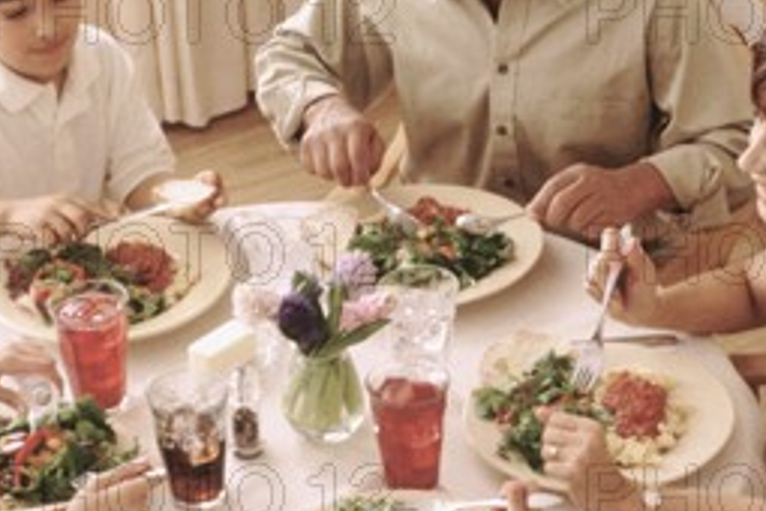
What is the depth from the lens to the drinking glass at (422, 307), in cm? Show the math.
Edges: (430, 265), (430, 361)
True size parallel to the image plane: about 11.1 cm
Apparent size = 361 - 265 = 96 px
Focal length: about 2220 px
Depth = focal length * true size / apparent size = 2220 * 11.1 / 96 = 256.7 cm
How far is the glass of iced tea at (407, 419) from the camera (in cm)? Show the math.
Edges: (407, 361), (402, 490)
True size parallel to the image plane: about 13.5 cm
Apparent size = sqrt((407 - 402)^2 + (490 - 361)^2) = 129 px
Depth = focal length * true size / apparent size = 2220 * 13.5 / 129 = 232.3 cm
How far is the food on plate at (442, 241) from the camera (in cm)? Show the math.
Edges: (352, 235), (515, 251)
True size parallel to the image plane: about 20.2 cm
Apparent size = sqrt((515 - 352)^2 + (251 - 235)^2) = 164 px
Depth = focal length * true size / apparent size = 2220 * 20.2 / 164 = 273.4 cm
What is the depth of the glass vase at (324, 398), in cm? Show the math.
Edges: (326, 353), (326, 445)
True size parallel to the image plane: about 10.1 cm
Apparent size = 445 - 353 = 92 px
Depth = focal length * true size / apparent size = 2220 * 10.1 / 92 = 243.7 cm
